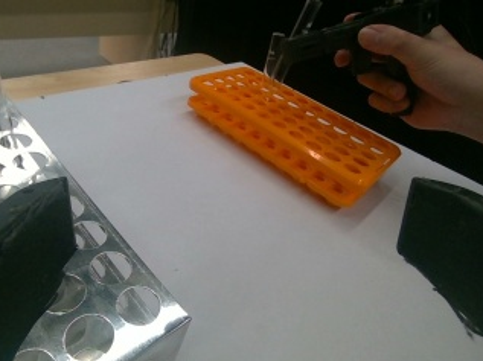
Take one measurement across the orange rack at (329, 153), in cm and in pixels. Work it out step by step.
True size ≈ 24.4 cm
Edge pixels: (192, 78), (375, 181)
Size in the image = √((375 - 192)² + (181 - 78)²) = 210 px
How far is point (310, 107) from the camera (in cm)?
42.4
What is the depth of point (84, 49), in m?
2.28
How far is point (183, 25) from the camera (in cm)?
142.9
